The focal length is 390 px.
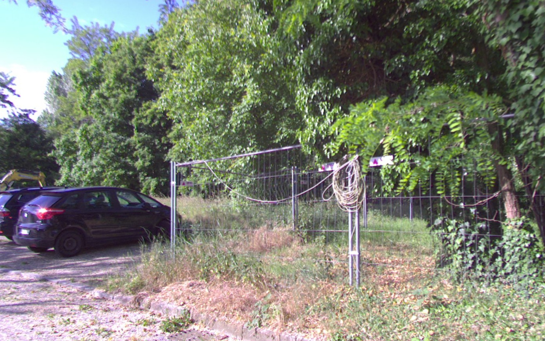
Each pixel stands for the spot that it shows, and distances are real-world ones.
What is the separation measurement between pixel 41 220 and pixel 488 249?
10.1 meters

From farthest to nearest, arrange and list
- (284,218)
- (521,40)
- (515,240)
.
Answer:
(284,218) → (515,240) → (521,40)

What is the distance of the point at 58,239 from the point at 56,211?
0.64 meters

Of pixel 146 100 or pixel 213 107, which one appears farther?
pixel 146 100

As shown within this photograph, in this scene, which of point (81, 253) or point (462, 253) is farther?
point (81, 253)

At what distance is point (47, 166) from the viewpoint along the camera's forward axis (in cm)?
4898

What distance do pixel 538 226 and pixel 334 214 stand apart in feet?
27.7

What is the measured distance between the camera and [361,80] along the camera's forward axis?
4200 millimetres

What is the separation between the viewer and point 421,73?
4.11m

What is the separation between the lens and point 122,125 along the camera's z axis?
33203 mm

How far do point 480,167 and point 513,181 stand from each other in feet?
5.24

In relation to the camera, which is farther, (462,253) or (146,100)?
(146,100)

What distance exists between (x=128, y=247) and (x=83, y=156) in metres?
28.1

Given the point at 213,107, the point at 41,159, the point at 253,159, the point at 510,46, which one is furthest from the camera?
the point at 41,159

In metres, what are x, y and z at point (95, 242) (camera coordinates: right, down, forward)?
(-4.43, 1.77, 10.05)

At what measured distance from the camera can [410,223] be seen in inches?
513

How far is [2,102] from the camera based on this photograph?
47.8 meters

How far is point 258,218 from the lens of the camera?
10.3 m

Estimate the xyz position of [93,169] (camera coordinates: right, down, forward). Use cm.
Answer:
(-1490, -4, 3375)

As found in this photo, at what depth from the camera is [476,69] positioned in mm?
3977

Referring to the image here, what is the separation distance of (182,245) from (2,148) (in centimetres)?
4593

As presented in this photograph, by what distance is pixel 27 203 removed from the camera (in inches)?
389

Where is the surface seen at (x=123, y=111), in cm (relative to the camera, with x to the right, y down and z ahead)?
(-1325, -505, 3606)
